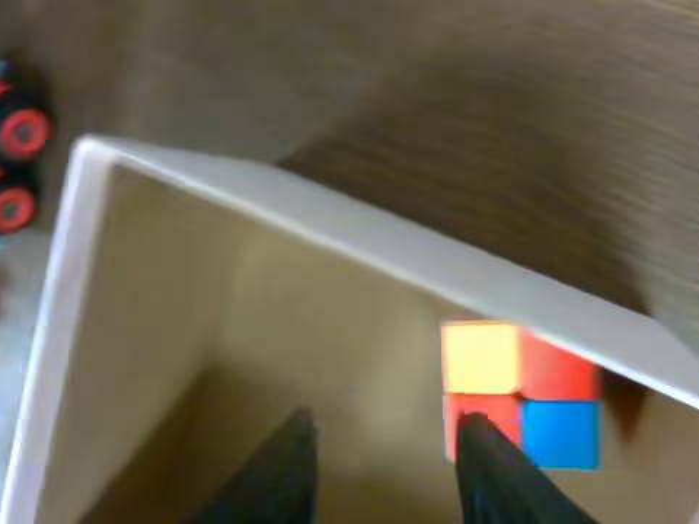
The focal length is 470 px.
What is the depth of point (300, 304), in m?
0.232
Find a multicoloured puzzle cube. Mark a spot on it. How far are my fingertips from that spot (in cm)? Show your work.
Where the fingertips would meet: pixel (389, 433), depth ≈ 9.5 cm
Multicoloured puzzle cube: pixel (516, 379), depth ≈ 15.9 cm
Ahead = object depth - fingertip depth = 15.9 - 9.5 = 6.4 cm
Right of the fingertips ≈ 4.3 cm
Down from the fingertips ≈ 0.5 cm
Straight-line distance = sqrt(ahead^2 + right^2 + down^2) = sqrt(6.4^2 + 4.3^2 + 0.5^2) = 7.7 cm
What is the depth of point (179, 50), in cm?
23.5
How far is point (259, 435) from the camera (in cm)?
24.7
